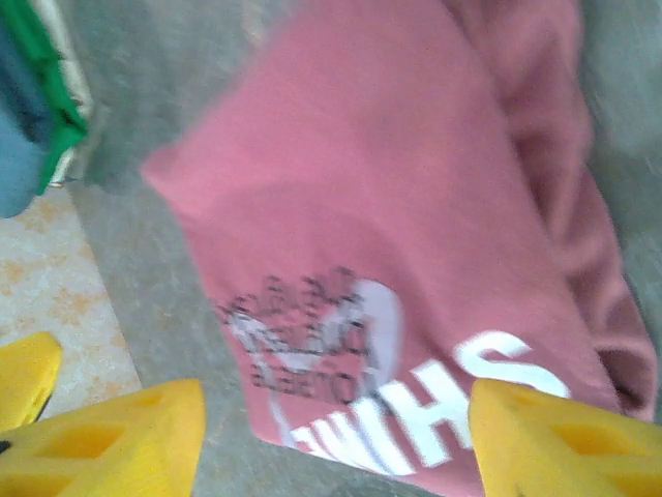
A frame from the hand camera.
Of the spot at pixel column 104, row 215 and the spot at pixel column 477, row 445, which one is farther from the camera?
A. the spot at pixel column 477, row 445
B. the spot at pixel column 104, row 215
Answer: B
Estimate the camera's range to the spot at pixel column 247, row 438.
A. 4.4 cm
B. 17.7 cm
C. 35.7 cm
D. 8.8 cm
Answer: C
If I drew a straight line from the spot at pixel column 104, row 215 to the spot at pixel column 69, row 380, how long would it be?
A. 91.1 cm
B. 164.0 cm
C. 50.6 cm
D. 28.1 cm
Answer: D
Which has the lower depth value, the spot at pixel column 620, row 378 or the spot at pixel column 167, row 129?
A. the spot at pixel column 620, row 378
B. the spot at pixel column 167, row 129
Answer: A
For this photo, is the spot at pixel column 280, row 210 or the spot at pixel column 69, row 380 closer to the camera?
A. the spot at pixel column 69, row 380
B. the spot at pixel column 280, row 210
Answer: B
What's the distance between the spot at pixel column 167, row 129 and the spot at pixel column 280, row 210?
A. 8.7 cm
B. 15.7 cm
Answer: B
